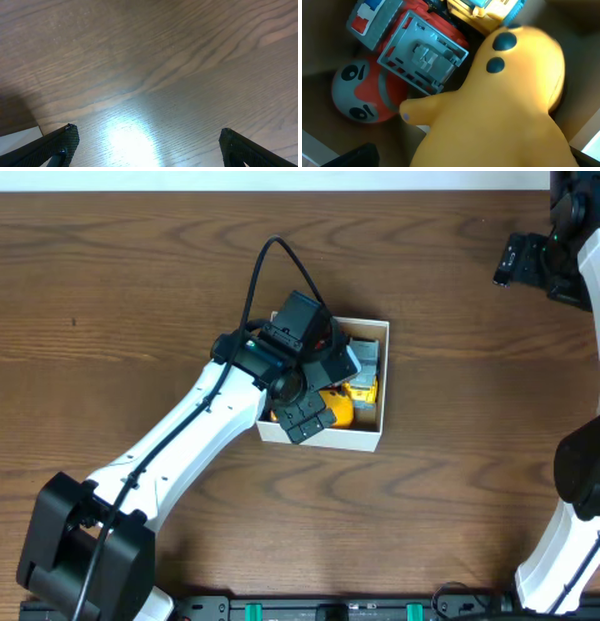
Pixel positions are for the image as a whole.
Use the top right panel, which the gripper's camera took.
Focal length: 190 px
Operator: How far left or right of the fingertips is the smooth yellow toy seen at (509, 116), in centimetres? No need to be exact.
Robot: Right: 2 centimetres.
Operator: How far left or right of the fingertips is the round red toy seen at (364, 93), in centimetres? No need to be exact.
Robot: Left: 7 centimetres.
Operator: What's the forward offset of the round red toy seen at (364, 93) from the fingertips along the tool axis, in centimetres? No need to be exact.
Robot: About 5 centimetres.
